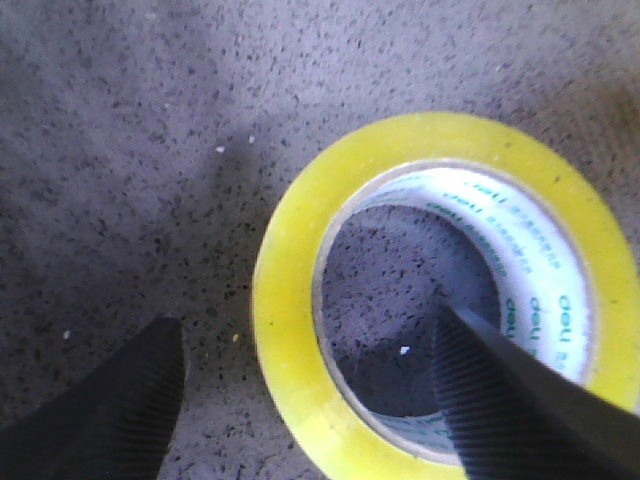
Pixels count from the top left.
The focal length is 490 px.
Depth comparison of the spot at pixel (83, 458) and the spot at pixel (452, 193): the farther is the spot at pixel (452, 193).
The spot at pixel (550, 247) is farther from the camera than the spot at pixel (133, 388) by 64 millimeters.
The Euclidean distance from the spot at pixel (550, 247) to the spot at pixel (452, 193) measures 33 millimeters.
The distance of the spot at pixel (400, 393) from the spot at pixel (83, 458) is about 121 millimeters.
